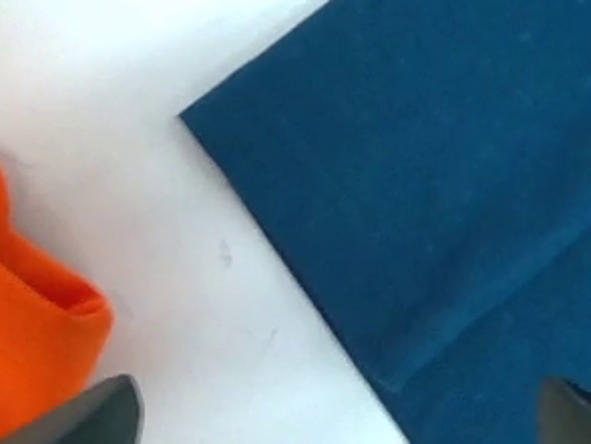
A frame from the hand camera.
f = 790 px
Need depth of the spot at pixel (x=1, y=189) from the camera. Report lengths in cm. 21.9 cm
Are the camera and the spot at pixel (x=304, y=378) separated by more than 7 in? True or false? true
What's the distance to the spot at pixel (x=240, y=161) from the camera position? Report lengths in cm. 23.3 cm
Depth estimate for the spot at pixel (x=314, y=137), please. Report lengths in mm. 228 mm
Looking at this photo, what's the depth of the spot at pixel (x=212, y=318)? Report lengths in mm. 238 mm
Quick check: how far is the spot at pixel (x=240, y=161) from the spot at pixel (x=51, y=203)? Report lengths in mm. 61 mm
